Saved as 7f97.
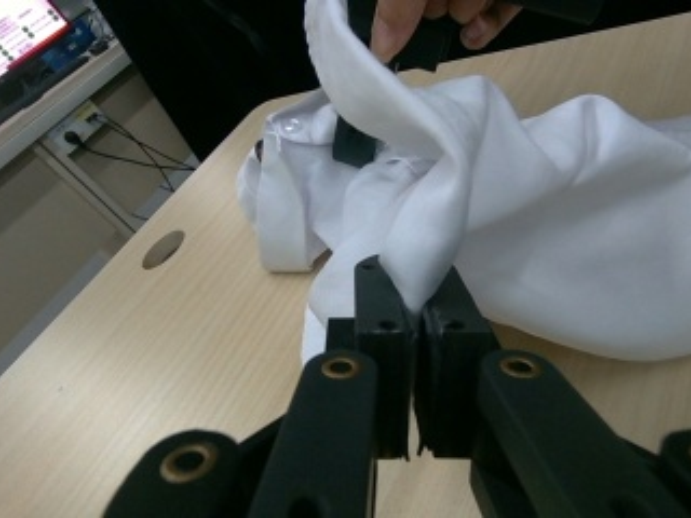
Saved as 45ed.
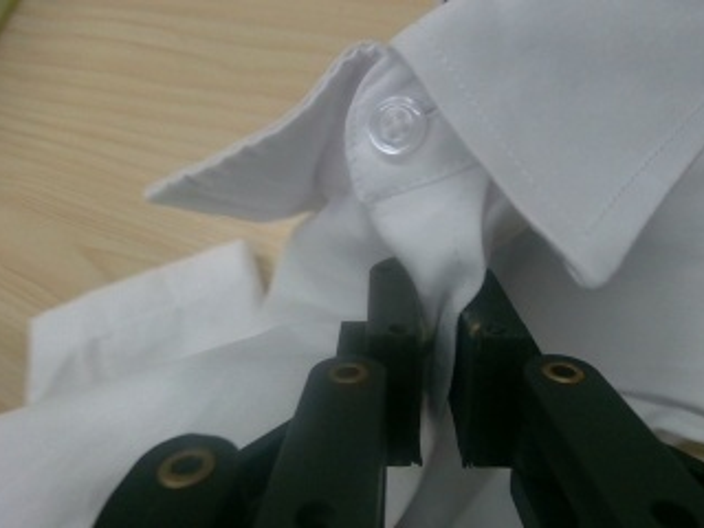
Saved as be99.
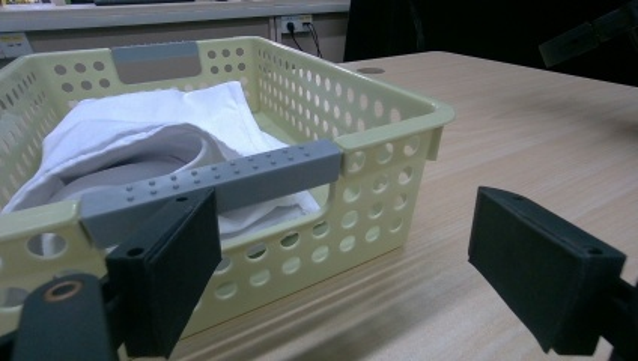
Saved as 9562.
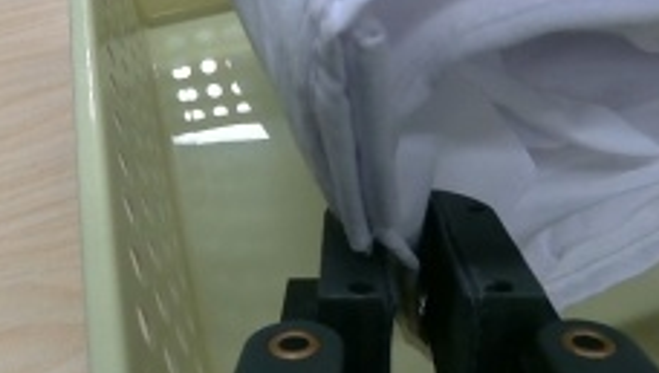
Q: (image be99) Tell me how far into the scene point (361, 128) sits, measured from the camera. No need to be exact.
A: 0.2 meters
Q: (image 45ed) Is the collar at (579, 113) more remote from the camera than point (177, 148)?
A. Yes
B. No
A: B.
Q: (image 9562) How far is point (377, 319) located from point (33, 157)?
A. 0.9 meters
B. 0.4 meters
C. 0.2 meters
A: C.
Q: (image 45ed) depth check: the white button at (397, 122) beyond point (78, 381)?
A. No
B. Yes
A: A.
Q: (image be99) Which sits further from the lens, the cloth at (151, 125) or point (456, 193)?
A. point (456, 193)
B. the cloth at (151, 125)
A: A.
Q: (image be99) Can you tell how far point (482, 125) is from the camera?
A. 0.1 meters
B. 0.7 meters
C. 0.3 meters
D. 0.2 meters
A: C.
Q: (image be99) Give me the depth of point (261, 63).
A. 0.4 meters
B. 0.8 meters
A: A.
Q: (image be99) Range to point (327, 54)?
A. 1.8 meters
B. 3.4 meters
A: A.
